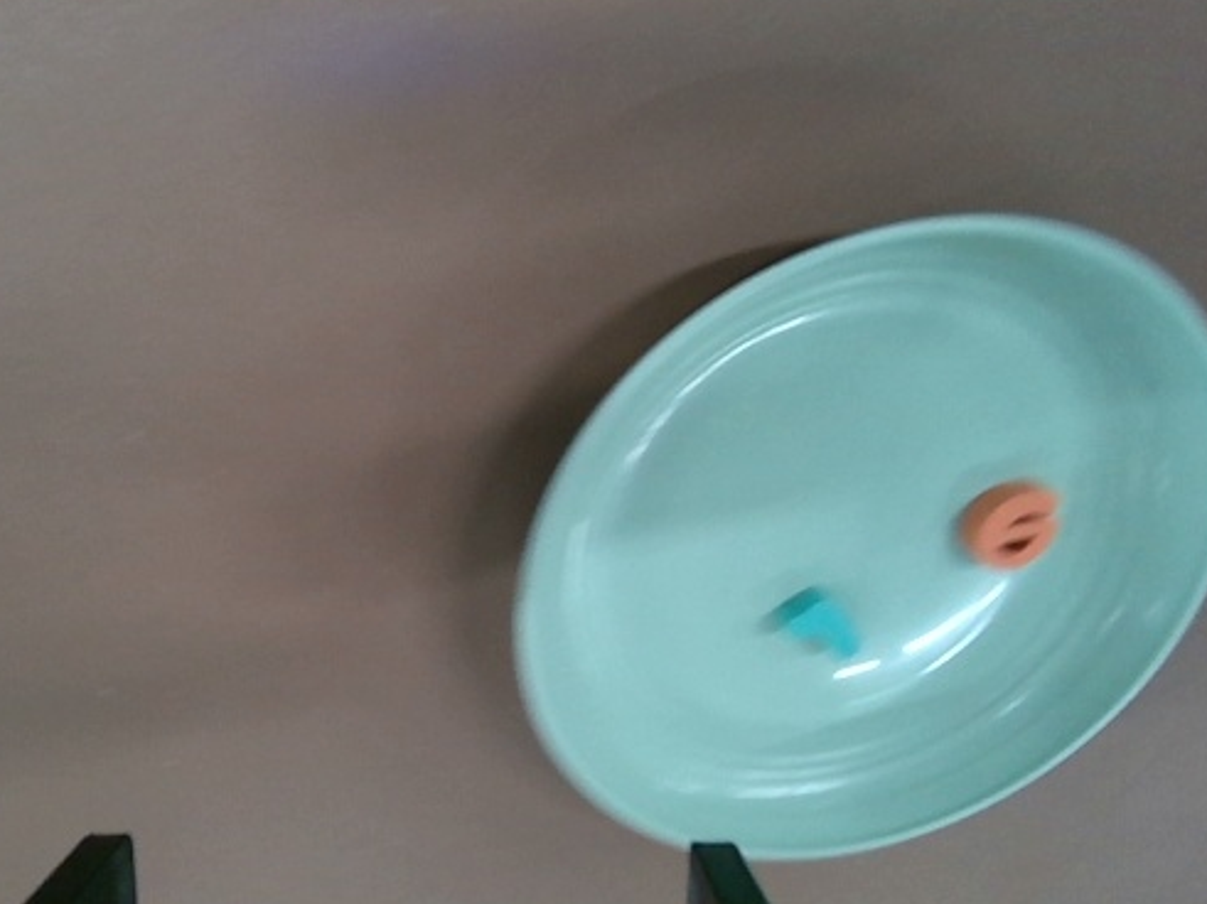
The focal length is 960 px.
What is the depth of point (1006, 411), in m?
0.26
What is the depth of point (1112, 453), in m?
0.26
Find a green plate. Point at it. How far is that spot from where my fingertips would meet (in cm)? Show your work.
Where the fingertips would meet: at (420, 863), depth ≈ 16.4 cm
Green plate: at (721, 465), depth ≈ 25.7 cm
Forward = object depth − fingertip depth = 25.7 − 16.4 = 9.3 cm
Right of the fingertips ≈ 7.5 cm
Down from the fingertips ≈ -7.4 cm
Straight-line distance = √(forward² + right² + down²) = √(9.3² + 7.5² + (-7.4)²) = 14.1 cm
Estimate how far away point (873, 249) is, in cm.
22.1
